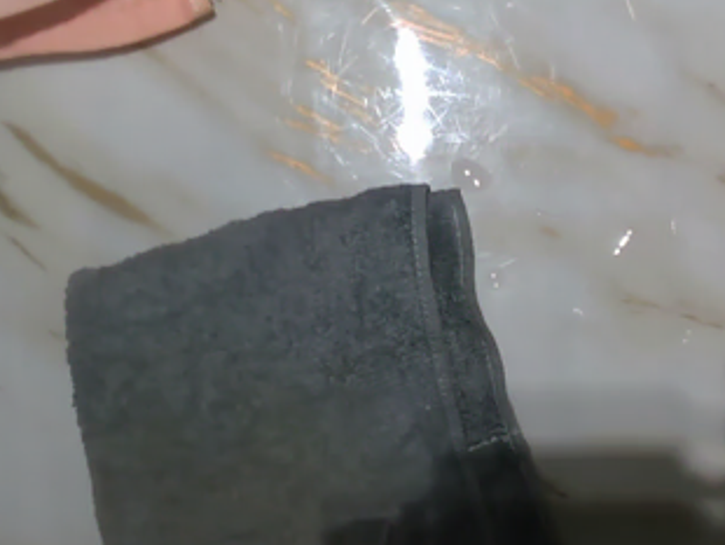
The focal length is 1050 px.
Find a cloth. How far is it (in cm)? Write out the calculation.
Position in the image: (302, 438)
Edges: (88, 460), (502, 384)
Span in pixels = √((502 − 88)² + (460 − 384)²) = 421 px
Real span ≈ 15.9 cm
Depth = focal length × real span / span in pixels = 1050 × 15.9 / 421 = 39.7 cm
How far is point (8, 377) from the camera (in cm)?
43.1
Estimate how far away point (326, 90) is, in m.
0.428
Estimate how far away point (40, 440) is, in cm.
43.2
